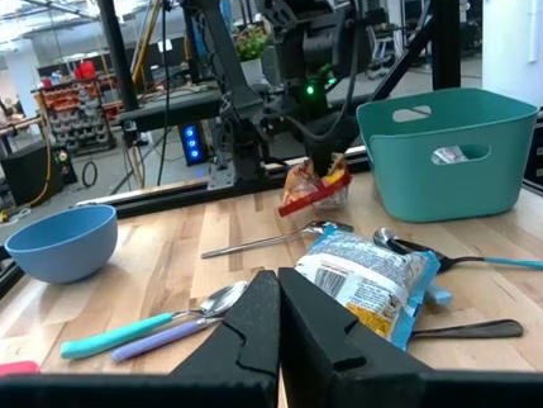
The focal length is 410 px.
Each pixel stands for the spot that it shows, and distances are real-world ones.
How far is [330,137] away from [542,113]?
442 millimetres

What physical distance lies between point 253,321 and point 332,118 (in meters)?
0.522

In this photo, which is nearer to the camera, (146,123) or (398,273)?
(398,273)

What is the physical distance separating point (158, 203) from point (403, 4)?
4147mm

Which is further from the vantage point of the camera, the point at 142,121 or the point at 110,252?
the point at 142,121

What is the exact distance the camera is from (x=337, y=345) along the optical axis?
0.066m

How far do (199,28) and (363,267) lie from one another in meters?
0.538

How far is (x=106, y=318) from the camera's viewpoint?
0.427 meters

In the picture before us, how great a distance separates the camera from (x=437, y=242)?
0.479 metres

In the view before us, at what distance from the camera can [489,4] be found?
3.364 meters

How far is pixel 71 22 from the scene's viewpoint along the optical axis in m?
4.308

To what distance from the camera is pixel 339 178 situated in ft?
1.924

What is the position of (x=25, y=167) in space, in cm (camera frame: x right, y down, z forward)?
(-212.4, -31.4, 336.7)

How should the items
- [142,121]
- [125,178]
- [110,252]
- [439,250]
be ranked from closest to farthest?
[439,250], [110,252], [142,121], [125,178]

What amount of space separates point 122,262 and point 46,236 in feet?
0.419

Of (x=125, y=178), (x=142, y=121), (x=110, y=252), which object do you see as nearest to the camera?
(x=110, y=252)

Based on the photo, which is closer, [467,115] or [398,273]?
[398,273]

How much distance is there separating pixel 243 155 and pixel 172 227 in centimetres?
18.9

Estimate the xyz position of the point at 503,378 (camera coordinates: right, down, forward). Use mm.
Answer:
(20, 15, 37)

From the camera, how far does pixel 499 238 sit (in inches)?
18.41

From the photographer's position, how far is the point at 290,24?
20.88 inches

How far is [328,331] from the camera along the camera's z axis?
0.071 metres

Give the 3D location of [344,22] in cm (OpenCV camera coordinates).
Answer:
(8.5, -21.4, 49.5)
